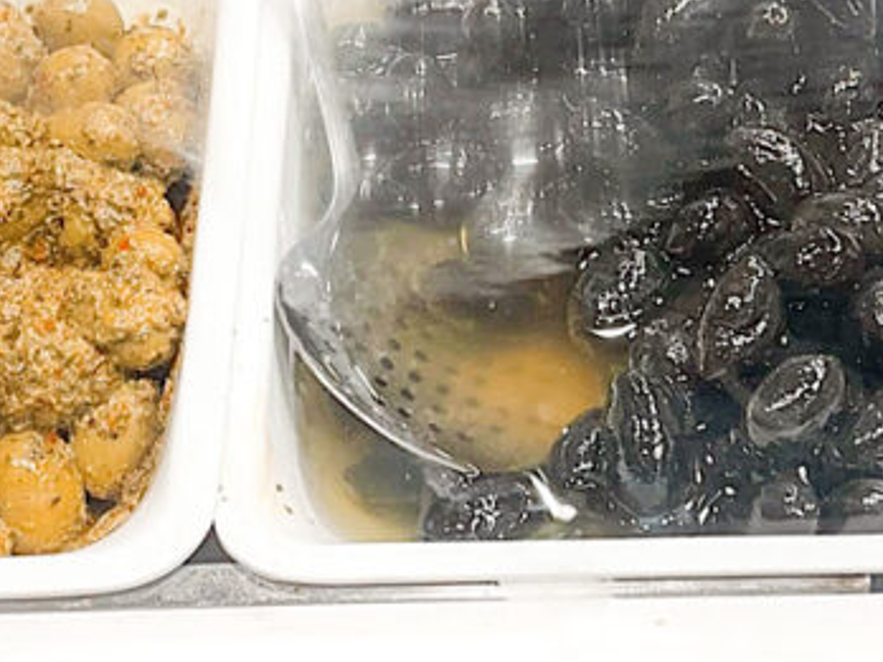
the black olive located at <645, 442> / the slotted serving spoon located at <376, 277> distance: 3.6 in
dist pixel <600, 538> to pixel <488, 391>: 2.2 in
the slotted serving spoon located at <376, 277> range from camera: 35.9 in
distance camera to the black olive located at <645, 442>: 33.8 in
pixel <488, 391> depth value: 34.9 in
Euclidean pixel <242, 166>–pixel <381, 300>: 2.4 in
